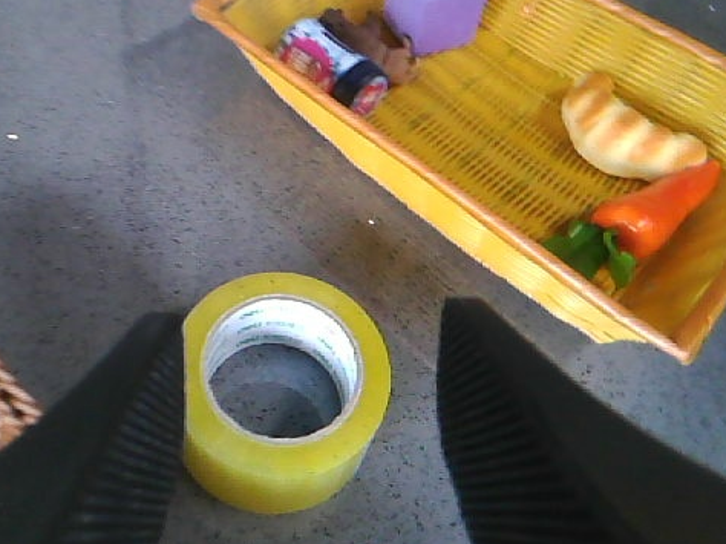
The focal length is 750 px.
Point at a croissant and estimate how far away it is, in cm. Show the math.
Position in the image: (616, 138)
Edges: (566, 96), (673, 171)
Size in the image = sqrt((673 - 566)^2 + (171 - 96)^2) = 131 px
Physical size ≈ 9.5 cm
Depth = focal length * physical size / size in the image = 750 * 9.5 / 131 = 54.4 cm
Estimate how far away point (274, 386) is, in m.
0.422
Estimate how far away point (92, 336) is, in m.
0.432
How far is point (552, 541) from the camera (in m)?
0.076
